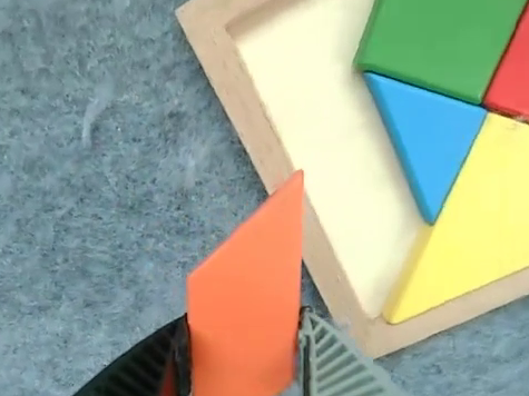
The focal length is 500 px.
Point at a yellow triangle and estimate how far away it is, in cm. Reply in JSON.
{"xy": [513, 211], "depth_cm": 14.5}
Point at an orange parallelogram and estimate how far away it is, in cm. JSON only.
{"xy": [244, 291], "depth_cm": 12.4}
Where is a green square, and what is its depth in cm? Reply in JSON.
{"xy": [434, 41], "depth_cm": 12.9}
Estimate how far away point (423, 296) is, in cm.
15.6
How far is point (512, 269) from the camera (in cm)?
15.2
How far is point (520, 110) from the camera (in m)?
0.14
